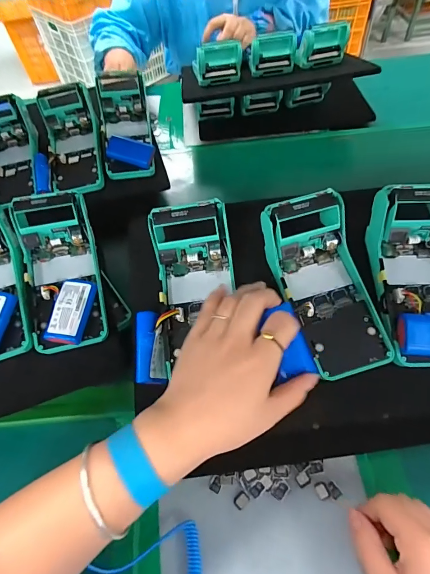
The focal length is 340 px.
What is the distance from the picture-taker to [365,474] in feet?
1.11

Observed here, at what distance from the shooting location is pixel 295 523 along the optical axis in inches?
12.52

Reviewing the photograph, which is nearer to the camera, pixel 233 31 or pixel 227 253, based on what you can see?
pixel 227 253

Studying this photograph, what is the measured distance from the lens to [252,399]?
9.88 inches

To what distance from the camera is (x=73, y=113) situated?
1.785 ft

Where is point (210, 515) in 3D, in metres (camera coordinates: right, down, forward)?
(-0.004, 0.216, 0.326)

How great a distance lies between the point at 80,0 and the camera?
63.52 inches

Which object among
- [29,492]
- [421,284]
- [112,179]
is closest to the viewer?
[29,492]

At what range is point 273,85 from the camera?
65.2 cm

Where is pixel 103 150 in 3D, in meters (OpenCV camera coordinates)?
(-0.172, -0.211, 0.531)

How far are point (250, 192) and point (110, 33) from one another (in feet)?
1.56

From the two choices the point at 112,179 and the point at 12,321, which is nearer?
the point at 12,321

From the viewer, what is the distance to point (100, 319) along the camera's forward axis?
37.3cm

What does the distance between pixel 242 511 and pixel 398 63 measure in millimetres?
1074

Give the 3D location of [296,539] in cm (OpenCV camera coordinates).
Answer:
(7.4, 22.7, 31.2)

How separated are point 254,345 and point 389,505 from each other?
7.01 inches

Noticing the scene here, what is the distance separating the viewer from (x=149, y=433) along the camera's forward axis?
0.24 m

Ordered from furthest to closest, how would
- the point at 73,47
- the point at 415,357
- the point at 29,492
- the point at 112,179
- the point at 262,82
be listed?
the point at 73,47 > the point at 262,82 > the point at 112,179 > the point at 415,357 > the point at 29,492

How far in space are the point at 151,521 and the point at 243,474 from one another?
0.10 metres

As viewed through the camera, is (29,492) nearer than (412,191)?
Yes

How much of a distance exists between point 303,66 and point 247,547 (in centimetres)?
74.6

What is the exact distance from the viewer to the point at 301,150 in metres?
0.69

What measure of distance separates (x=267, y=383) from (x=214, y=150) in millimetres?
541
